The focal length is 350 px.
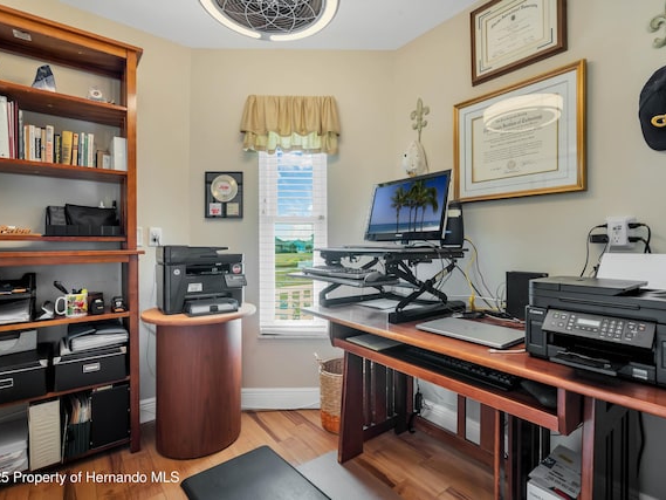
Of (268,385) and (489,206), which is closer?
(489,206)

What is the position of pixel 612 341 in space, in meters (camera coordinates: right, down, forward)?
(0.76, 0.25, 0.94)

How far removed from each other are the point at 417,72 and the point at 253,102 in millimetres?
1154

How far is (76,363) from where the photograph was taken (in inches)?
73.1

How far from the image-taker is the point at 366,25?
2.26 meters

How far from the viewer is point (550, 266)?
171cm

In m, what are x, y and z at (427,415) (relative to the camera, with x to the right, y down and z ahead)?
(0.63, 1.09, 2.29)

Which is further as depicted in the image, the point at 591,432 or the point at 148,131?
the point at 148,131

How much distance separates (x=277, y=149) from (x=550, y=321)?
6.69ft

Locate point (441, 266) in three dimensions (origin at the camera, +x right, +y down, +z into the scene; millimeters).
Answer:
(690, 103, 2196)

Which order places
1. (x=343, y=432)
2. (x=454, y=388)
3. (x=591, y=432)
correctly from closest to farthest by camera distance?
1. (x=591, y=432)
2. (x=454, y=388)
3. (x=343, y=432)

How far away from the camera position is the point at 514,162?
5.97 feet

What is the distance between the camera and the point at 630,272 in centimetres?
121

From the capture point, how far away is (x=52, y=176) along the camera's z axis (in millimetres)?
2061

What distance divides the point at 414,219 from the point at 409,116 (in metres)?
1.02

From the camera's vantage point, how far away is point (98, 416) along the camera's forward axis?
193cm

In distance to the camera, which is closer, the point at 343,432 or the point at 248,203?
the point at 343,432

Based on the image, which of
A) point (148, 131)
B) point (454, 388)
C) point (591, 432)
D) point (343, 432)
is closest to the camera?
point (591, 432)

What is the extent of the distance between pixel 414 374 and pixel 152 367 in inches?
74.1

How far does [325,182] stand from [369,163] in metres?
0.35

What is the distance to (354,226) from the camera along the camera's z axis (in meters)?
2.58

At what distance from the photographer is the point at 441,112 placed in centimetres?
223

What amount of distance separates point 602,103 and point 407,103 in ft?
3.98
